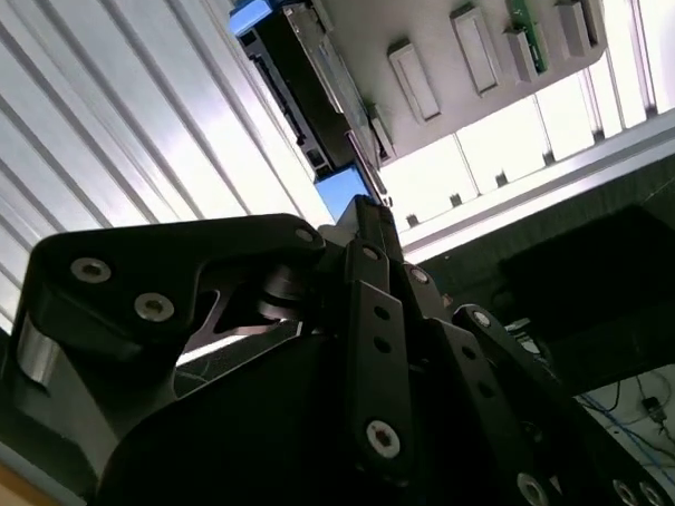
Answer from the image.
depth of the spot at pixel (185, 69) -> It's roughly 32.1 cm from the lens.
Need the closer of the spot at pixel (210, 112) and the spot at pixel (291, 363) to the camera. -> The spot at pixel (291, 363), I think.
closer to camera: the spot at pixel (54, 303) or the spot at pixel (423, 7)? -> The spot at pixel (54, 303).
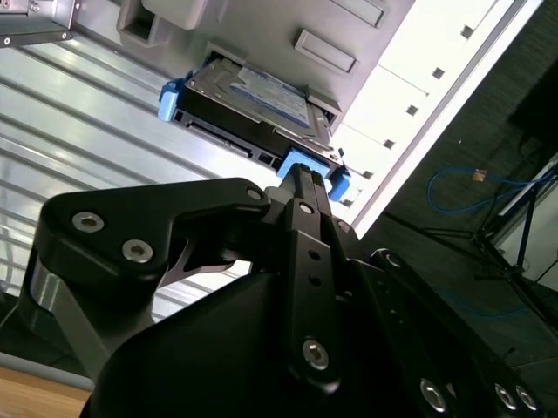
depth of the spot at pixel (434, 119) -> It's roughly 34.4 cm from the lens.
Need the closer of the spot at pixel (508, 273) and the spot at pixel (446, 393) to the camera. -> The spot at pixel (446, 393), I think.
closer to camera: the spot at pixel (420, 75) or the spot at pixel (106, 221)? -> The spot at pixel (106, 221).
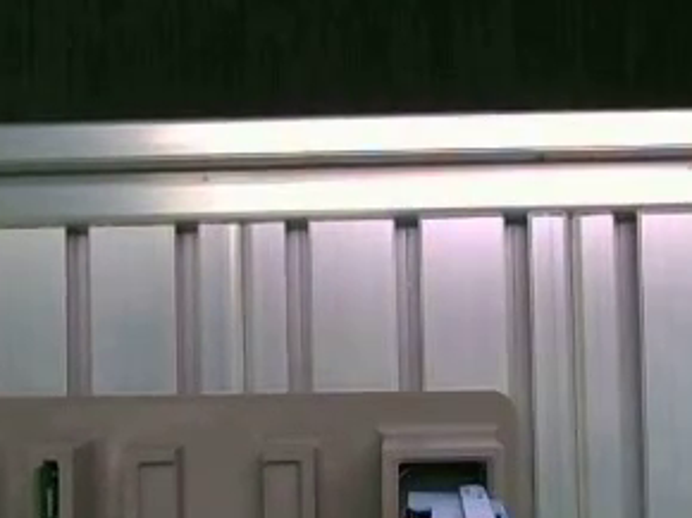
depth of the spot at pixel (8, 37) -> It's roughly 117.0 cm from the lens.
